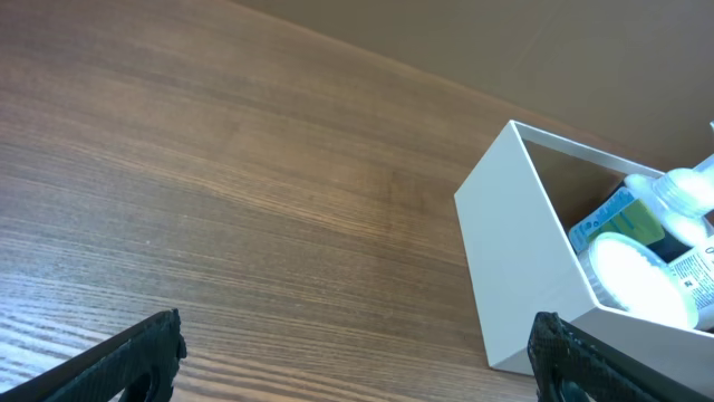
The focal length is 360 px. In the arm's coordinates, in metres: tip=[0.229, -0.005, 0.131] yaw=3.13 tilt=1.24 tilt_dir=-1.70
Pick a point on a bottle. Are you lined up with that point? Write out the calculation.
Bottle: pixel (655, 208)
Spot straight below the gripper: below the picture
Gap right in the picture ≈ 0.289 m
Gap up in the picture ≈ 0.170 m
Picture right, in the arm's axes = (cos(yaw), sin(yaw)) = (cos(3.13), sin(3.13)) = (-1.000, 0.012)
Picture up, in the arm's axes = (-sin(yaw), cos(yaw)) = (-0.012, -1.000)
Move = gap right × picture right + gap up × picture up = 0.289 × (-1.000, 0.012) + 0.170 × (-0.012, -1.000) = (-0.291, -0.167) m
Goal = tip + move = (0.229, -0.005) + (-0.291, -0.167) = (-0.062, -0.172) m
Distance to move = √((-0.291)² + (-0.167)²) = 0.336 m
Lined up (within 0.02 m)? 0.336 ≥ 0.02, so no
